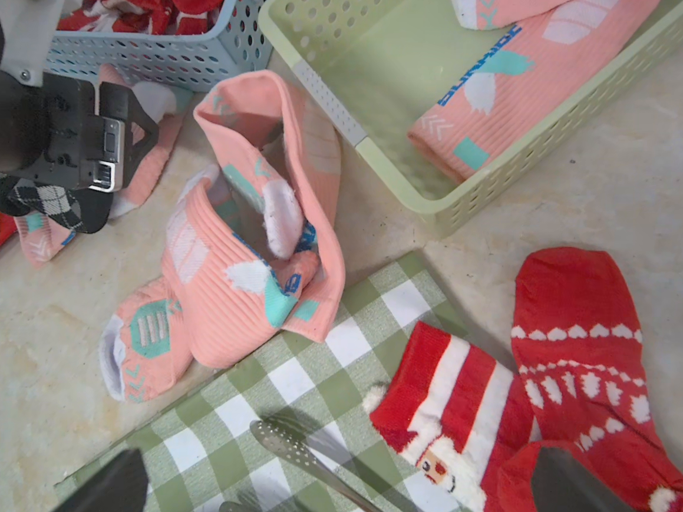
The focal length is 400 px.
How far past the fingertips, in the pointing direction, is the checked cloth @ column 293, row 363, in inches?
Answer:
Approximately 5.7 inches.
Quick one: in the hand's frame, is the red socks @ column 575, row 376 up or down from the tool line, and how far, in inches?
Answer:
Down by 3.3 inches.
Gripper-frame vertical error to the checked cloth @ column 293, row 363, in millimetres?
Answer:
Down by 112 millimetres.
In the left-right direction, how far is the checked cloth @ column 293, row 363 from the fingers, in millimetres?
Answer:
Left by 35 millimetres.
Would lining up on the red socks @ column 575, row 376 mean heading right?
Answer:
Yes.
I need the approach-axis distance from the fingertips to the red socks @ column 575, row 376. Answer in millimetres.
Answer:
Approximately 109 millimetres.
